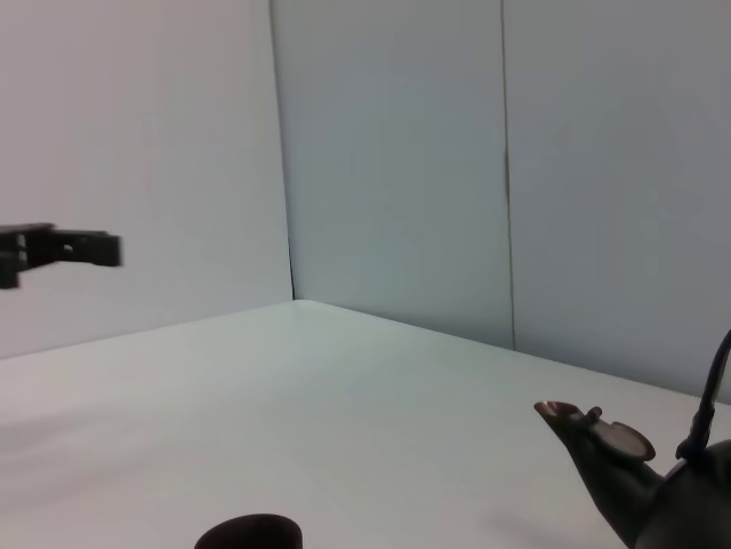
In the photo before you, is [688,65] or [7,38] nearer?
[688,65]

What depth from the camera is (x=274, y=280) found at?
1.004 metres

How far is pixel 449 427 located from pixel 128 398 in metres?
0.299

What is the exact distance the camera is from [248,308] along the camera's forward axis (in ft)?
3.215

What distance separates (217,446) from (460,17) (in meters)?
0.481

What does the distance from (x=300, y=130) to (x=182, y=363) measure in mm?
374

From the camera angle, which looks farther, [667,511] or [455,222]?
[455,222]

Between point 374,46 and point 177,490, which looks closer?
point 177,490

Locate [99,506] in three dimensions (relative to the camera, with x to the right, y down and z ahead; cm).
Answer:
(-17.0, 14.3, 43.6)

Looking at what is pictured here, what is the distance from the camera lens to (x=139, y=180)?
2.823ft

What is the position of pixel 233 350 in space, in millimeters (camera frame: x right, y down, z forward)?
(-156, 83, 772)

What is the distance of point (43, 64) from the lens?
0.775 m

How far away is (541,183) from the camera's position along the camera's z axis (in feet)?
2.203

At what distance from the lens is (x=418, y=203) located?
0.804 metres

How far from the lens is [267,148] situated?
96.9 centimetres

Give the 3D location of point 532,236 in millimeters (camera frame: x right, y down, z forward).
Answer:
(159, -40, 690)

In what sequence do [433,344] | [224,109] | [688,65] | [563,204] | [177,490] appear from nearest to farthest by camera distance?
[177,490], [688,65], [563,204], [433,344], [224,109]

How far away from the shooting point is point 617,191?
2.001ft

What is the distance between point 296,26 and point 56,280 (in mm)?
438

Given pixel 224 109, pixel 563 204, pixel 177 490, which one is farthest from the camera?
pixel 224 109

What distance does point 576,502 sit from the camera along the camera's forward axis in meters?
0.408

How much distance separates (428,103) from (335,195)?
206 millimetres

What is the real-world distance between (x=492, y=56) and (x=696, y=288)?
0.295m
